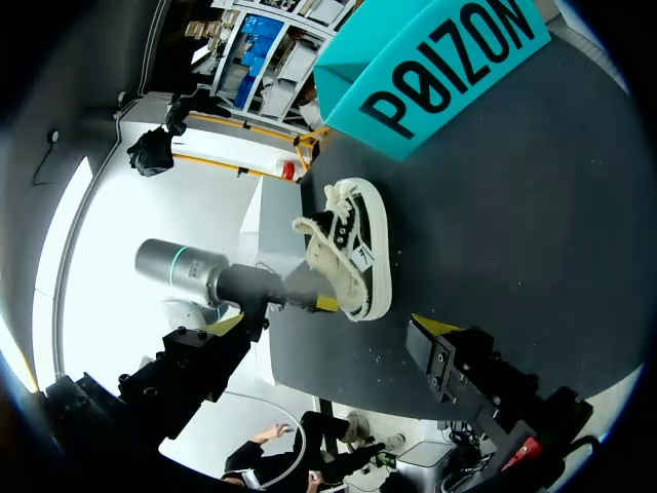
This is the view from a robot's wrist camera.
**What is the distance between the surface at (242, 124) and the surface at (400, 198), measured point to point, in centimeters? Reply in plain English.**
The surface at (242, 124) and the surface at (400, 198) sit about 207.8 centimeters from each other.

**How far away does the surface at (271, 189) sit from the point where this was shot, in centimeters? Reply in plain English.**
From the viewpoint of this photo, the surface at (271, 189) is 66.2 centimeters away.

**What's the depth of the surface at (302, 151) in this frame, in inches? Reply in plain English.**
From the viewpoint of this photo, the surface at (302, 151) is 91.1 inches away.

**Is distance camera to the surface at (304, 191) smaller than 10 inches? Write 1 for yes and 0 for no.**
0

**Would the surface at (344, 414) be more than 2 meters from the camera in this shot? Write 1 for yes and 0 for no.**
0

